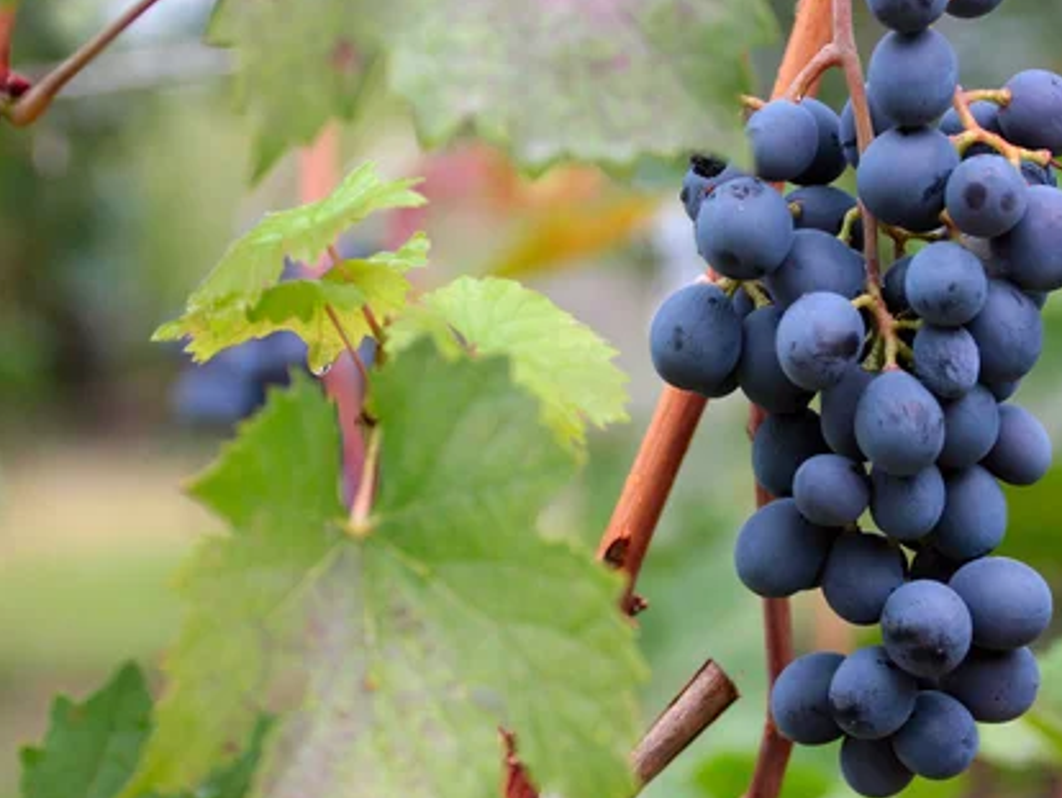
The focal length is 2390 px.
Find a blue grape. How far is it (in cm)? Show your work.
Location: (696, 337)
Endpoints: (691, 388), (701, 286)
Size in pixels = sqrt((701 - 691)^2 + (388 - 286)^2) = 102 px
True size: about 1.7 cm
Depth = focal length * true size / size in pixels = 2390 * 1.7 / 102 = 39.8 cm
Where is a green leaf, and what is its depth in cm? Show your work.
Location: (303, 301)
Endpoints: (155, 339), (424, 203)
Size in pixels = sqrt((424 - 155)^2 + (339 - 203)^2) = 301 px
True size: about 5.1 cm
Depth = focal length * true size / size in pixels = 2390 * 5.1 / 301 = 40.5 cm
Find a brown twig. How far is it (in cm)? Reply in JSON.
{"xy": [98, 42], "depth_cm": 38.8}
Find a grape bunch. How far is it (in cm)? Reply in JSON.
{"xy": [888, 373], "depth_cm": 38.0}
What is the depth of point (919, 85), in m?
0.376
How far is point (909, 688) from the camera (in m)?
0.395
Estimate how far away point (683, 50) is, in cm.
32.9
